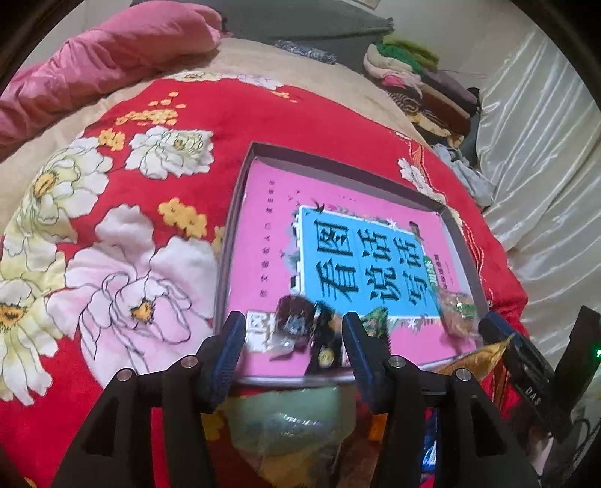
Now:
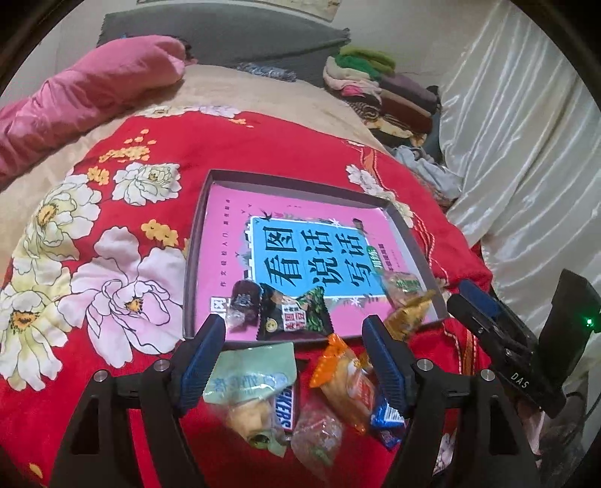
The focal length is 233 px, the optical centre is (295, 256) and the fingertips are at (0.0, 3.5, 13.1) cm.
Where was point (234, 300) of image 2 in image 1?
[283, 323]
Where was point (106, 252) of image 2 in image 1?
[111, 237]
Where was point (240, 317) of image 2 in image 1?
[288, 345]
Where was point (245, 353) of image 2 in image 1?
[292, 397]
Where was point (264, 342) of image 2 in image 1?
[315, 380]
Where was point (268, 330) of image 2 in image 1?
[322, 364]
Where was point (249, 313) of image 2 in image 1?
[301, 341]
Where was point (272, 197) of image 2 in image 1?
[325, 184]
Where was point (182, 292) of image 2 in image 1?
[211, 300]
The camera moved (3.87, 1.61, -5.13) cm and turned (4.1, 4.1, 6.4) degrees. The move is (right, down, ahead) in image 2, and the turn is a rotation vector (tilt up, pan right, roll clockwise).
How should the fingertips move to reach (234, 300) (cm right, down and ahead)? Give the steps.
In image 1: (283, 323)
Lens distortion: small
With the camera's turn undone = (283, 323) rotated by (-4.1, -4.1, -6.4) degrees = (274, 344)
Shift in y = 344 - 300 = 44 px
Pixels from centre = 344 - 256 = 88 px
Depth = (focal length × move down - pixels from centre × move ahead) / shift = (233 × 1.61 - 88 × (-5.13)) / 44 = (375.13 - (-451.44)) / 44 = 826.57 / 44 = 18.8 cm
Right of the camera ≈ -5.1 cm
Down from the camera ≈ 3.7 cm
From the fingertips = (right, down, depth) - fingertips = (-5.1, 3.7, 18.8) - (0.0, 3.5, 13.1) = (-5.1, 0.2, 5.7) cm
Between the fingers? no
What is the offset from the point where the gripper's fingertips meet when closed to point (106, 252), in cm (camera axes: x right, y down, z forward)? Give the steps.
In image 1: (111, 237)
Lens distortion: too large to triangulate
Depth by eye ≈ 18.2 cm
Right of the camera ≈ -19.6 cm
Down from the camera ≈ -0.5 cm
From the fingertips = (right, down, depth) - fingertips = (-19.6, -0.5, 18.2) - (0.0, 3.5, 13.1) = (-19.6, -4.0, 5.1) cm
Between the fingers? no
